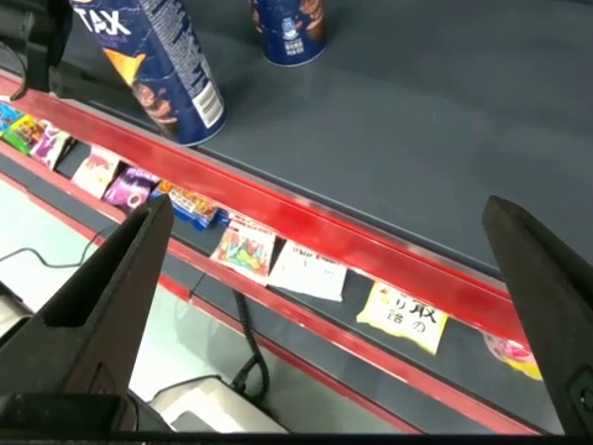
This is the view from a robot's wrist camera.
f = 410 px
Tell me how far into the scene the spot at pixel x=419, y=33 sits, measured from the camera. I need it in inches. 14.9
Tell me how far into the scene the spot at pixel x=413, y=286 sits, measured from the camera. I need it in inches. 11.3
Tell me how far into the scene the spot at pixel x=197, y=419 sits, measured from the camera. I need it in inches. 36.0
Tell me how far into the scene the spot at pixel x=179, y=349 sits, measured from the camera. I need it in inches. 47.9
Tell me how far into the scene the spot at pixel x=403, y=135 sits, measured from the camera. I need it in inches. 12.7
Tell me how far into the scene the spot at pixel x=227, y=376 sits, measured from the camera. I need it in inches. 45.3
